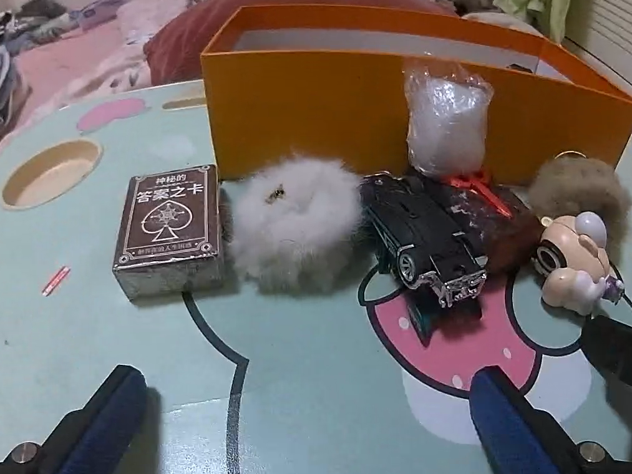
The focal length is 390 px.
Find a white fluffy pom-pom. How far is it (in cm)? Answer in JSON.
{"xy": [297, 214], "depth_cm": 13.4}
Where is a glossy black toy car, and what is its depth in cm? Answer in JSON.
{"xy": [426, 247], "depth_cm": 12.3}
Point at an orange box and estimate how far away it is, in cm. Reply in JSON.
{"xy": [297, 78], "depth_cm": 14.9}
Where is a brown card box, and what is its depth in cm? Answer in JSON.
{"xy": [170, 227], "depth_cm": 13.8}
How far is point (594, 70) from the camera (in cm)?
18.5
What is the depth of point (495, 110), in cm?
15.5
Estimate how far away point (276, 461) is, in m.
0.100
